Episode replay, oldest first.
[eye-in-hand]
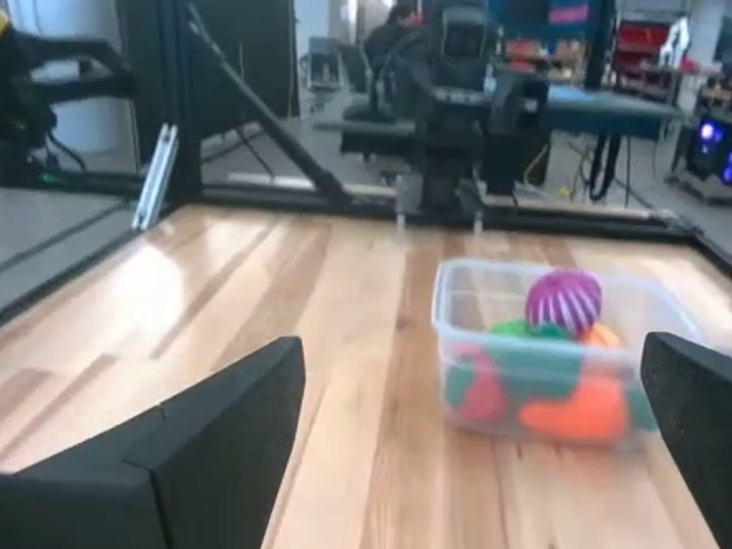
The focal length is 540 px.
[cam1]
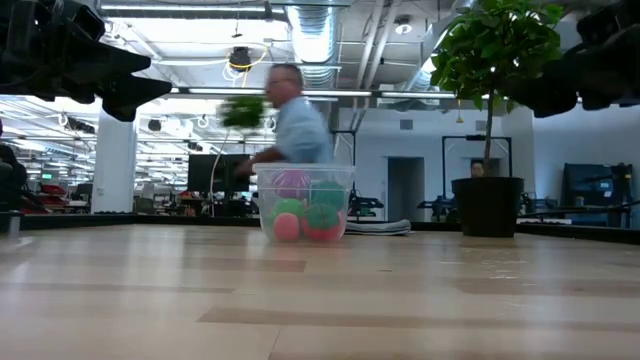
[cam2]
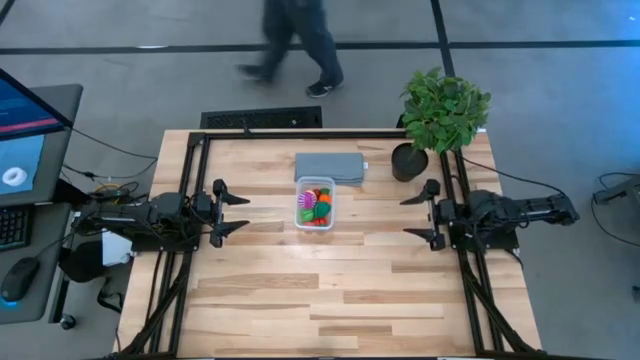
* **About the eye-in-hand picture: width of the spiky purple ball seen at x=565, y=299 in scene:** 0.052 m
